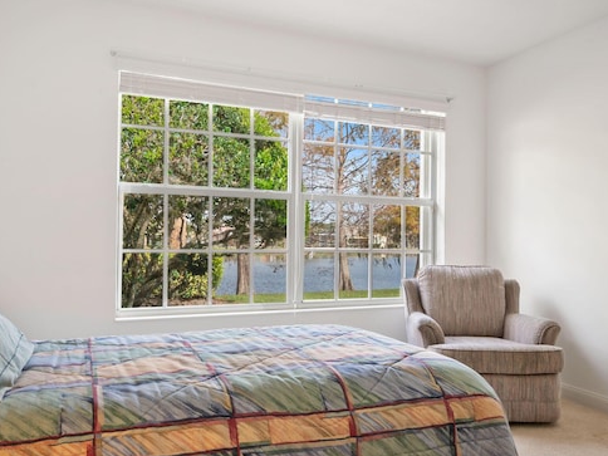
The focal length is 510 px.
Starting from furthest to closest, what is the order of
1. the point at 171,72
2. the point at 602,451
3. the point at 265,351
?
the point at 171,72, the point at 602,451, the point at 265,351

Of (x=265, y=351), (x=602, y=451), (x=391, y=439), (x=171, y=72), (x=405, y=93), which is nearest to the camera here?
(x=391, y=439)

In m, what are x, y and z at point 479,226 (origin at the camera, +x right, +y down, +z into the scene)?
(1.55, -0.01, 4.55)

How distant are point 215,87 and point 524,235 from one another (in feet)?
8.88

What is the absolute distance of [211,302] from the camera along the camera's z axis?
3.70 meters

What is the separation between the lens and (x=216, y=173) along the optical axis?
3732 millimetres

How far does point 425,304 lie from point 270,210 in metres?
1.36

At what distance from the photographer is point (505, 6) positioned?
342cm

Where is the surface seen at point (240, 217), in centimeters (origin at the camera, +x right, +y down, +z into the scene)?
(-47, -7, 380)

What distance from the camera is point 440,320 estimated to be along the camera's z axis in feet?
12.3

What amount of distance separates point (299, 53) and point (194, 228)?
1530mm

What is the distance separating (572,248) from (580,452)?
1.59m

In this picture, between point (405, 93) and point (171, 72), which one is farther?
point (405, 93)

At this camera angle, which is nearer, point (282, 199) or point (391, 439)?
point (391, 439)

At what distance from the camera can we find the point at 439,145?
4.46 m

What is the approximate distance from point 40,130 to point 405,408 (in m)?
2.77

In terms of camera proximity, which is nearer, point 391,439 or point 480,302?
point 391,439

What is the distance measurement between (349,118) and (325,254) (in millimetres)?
1087

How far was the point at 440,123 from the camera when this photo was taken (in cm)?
438

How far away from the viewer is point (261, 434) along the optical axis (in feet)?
4.71

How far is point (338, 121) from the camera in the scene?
160 inches

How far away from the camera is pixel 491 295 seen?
382cm

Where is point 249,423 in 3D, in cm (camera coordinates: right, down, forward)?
(-16, 56, 144)
